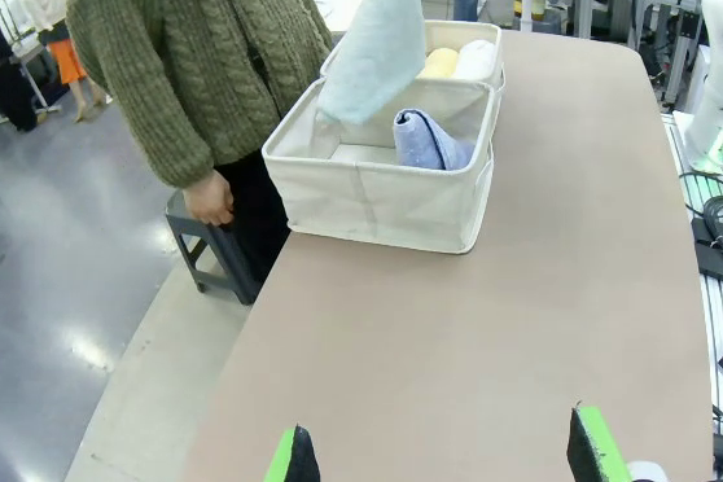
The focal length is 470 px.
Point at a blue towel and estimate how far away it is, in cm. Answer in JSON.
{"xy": [424, 144], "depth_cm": 53.0}
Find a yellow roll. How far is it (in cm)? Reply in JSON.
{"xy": [441, 64], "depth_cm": 78.2}
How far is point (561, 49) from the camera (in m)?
0.953
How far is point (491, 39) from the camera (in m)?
0.763
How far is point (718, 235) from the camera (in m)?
0.749
